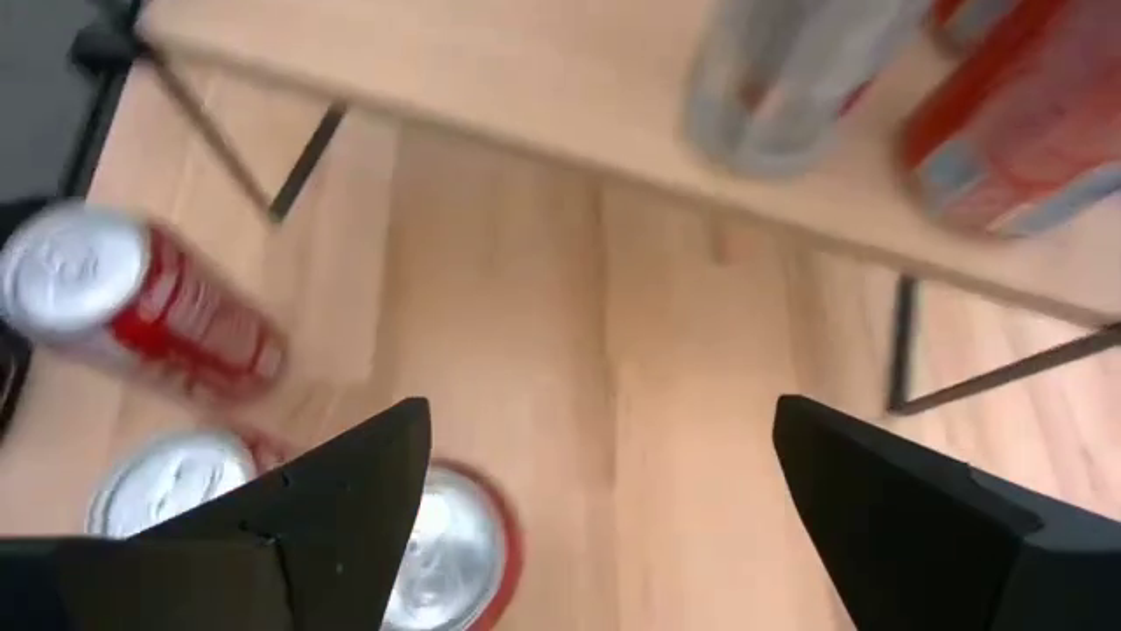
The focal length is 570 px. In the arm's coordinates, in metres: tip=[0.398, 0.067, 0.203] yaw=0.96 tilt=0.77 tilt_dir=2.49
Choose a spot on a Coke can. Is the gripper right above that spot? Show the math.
Coke can: pixel (1013, 130)
Where the gripper would land: (560, 512)
Gap right in the picture ≈ 0.130 m
Gap up in the picture ≈ 0.096 m
Picture right, in the arm's axes = (cos(yaw), sin(yaw)) = (cos(0.96), sin(0.96)) = (0.574, 0.819)
Picture up, in the arm's axes = (-sin(yaw), cos(yaw)) = (-0.819, 0.574)
Move = gap right × picture right + gap up × picture up = 0.130 × (0.574, 0.819) + 0.096 × (-0.819, 0.574) = (-0.004, 0.162) m
New position = tip + move = (0.398, 0.067) + (-0.004, 0.162) = (0.394, 0.229) m
Length of the move = √((-0.004)² + 0.162²) = 0.162 m
Lined up (within 0.02 m)? 0.162 ≥ 0.02, so no
